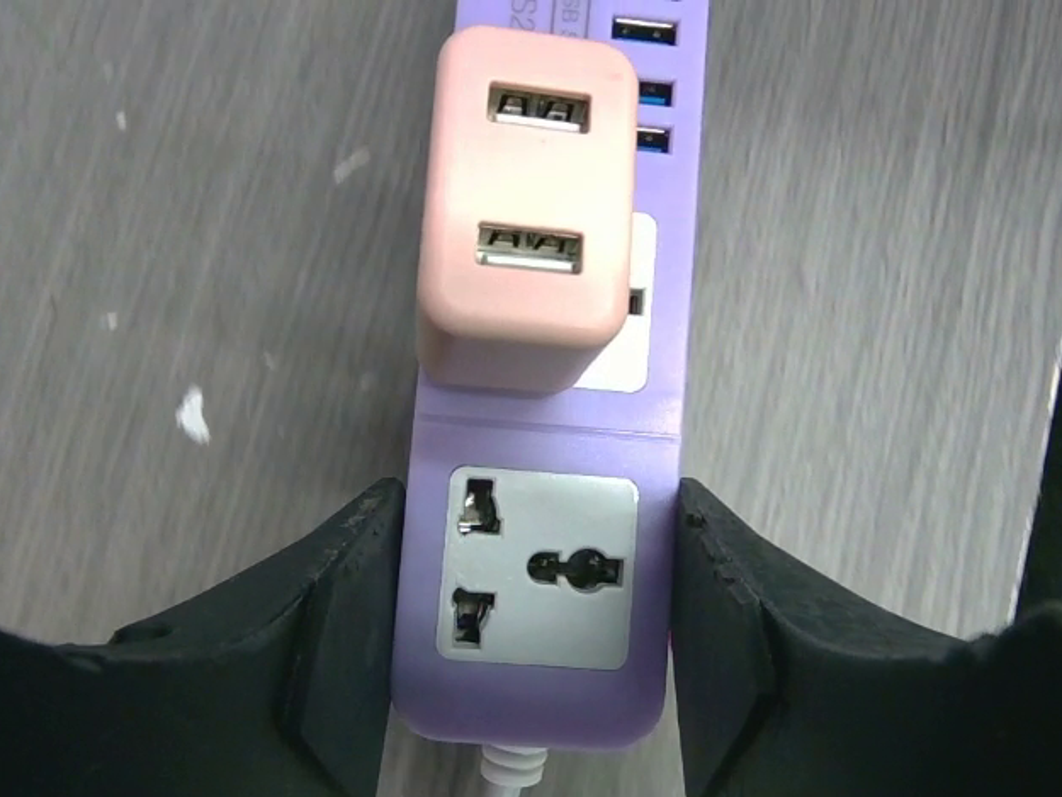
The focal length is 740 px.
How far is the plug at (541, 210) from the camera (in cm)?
9.0
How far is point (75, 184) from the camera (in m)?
0.16
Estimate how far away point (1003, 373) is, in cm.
17.5
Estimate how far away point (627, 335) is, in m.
0.13
